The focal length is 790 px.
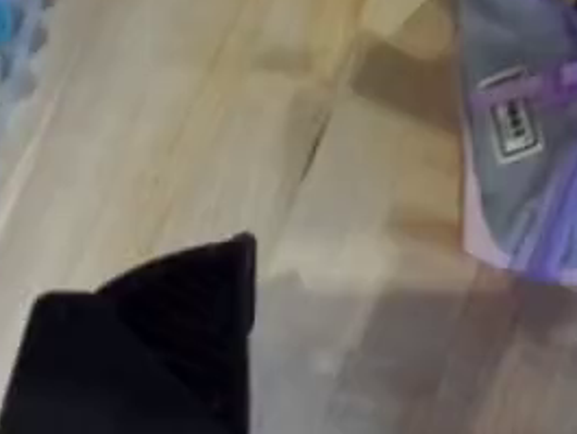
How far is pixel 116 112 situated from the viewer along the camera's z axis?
41.0 cm

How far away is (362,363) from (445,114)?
12.6cm

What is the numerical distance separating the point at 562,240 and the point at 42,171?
0.26 m

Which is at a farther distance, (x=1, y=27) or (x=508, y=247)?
(x=1, y=27)

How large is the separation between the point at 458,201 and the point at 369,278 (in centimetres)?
5.5

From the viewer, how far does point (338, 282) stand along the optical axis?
37.4 cm

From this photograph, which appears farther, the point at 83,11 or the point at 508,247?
the point at 83,11

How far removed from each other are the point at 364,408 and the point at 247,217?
10.6 centimetres

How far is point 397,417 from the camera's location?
0.36m

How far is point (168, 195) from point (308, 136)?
2.98 inches

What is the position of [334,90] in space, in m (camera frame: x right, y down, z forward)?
(0.023, -0.063, 0.398)

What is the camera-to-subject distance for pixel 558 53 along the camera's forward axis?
313 millimetres

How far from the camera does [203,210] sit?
0.39 meters

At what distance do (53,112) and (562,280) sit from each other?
0.26m

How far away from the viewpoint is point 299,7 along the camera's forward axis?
411mm

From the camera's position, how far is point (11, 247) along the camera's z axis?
39.9cm

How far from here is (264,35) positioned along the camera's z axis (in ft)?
1.34

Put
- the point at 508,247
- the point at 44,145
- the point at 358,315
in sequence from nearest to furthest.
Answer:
1. the point at 508,247
2. the point at 358,315
3. the point at 44,145

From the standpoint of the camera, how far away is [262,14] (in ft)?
1.35

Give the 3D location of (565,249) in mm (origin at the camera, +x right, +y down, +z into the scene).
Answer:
(109, 13, 317)

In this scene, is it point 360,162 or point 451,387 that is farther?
point 360,162

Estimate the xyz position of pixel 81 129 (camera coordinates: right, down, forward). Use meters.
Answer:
(-0.108, -0.045, 0.410)

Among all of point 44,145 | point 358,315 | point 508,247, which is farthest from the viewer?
point 44,145
